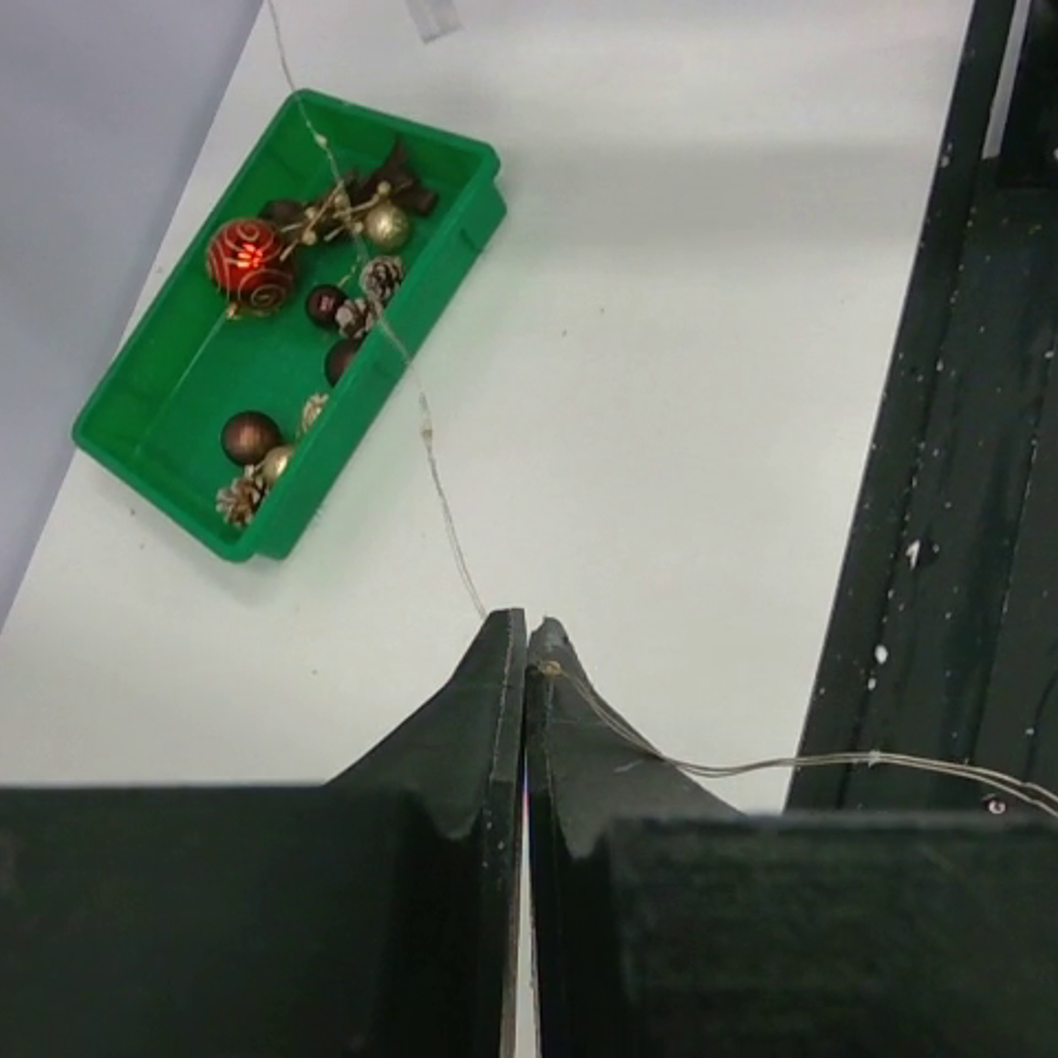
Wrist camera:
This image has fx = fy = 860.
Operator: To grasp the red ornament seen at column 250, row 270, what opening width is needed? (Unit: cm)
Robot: The red ornament seen at column 250, row 270 is approximately 7.6 cm in width.
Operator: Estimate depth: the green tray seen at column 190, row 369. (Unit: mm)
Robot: The green tray seen at column 190, row 369 has a depth from the camera of 789 mm.
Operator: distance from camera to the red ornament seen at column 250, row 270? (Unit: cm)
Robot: The distance between the lens and the red ornament seen at column 250, row 270 is 71.6 cm.
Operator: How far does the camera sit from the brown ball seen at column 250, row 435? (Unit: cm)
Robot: The brown ball seen at column 250, row 435 has a depth from the camera of 68.8 cm.
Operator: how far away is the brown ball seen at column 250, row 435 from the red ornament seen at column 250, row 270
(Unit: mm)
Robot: The direct distance between the red ornament seen at column 250, row 270 and the brown ball seen at column 250, row 435 works out to 144 mm.
